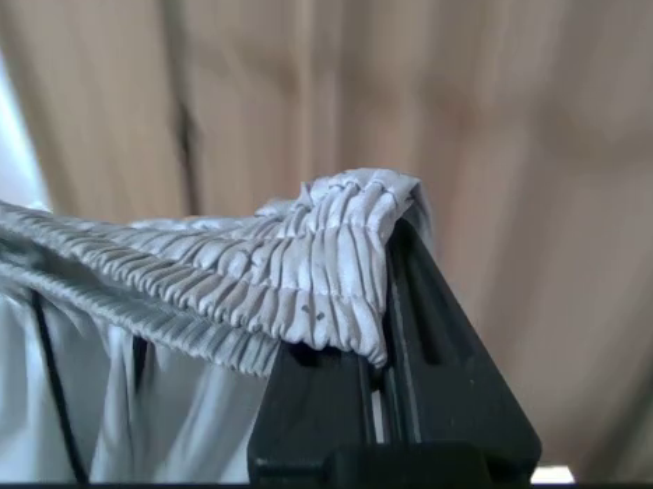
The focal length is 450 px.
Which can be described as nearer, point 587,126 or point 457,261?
point 587,126

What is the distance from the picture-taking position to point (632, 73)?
0.60 metres

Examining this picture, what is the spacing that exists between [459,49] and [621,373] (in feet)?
2.16

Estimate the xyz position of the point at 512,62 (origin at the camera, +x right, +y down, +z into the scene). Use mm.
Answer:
(269, -263, 653)

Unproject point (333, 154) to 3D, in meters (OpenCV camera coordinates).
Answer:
(0.016, -0.181, 0.924)

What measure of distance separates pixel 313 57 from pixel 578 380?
2.610ft

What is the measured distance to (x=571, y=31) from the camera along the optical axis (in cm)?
61.3

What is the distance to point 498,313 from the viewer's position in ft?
3.01

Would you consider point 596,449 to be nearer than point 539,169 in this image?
No

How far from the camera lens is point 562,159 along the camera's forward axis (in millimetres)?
711

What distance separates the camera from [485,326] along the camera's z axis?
3.092 feet

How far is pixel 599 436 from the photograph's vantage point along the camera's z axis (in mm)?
936

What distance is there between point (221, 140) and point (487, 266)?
633mm

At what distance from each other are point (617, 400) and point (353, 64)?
81.1 centimetres

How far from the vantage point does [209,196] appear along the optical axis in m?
1.13

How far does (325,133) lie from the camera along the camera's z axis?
2.943ft

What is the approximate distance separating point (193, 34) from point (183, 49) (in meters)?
0.04

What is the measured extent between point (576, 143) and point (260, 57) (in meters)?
0.56

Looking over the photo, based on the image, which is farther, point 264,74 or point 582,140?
point 264,74

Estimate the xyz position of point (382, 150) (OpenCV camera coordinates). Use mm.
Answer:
(103, -171, 830)

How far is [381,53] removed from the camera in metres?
0.75
